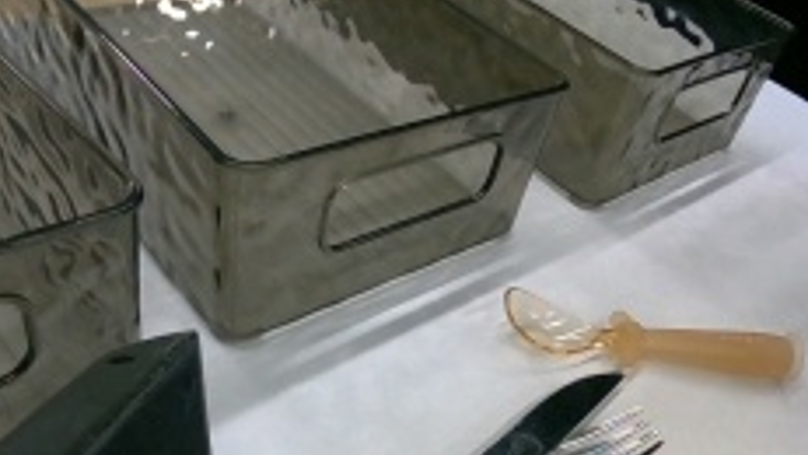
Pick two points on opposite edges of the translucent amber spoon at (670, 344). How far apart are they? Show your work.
Actual span: about 12.1 cm
Opposite edges: (508, 316), (798, 367)
Span in the image = sqrt((798 - 508)^2 + (367 - 316)^2) = 294 px
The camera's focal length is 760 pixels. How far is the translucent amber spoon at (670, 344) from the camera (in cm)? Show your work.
Depth = focal length * actual span / span in the image = 760 * 12.1 / 294 = 31.3 cm
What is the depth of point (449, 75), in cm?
34.6
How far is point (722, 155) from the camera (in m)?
0.45
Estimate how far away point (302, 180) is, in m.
0.23
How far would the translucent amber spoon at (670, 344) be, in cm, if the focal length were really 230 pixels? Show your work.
Depth = focal length * actual span / span in the image = 230 * 12.1 / 294 = 9.5 cm
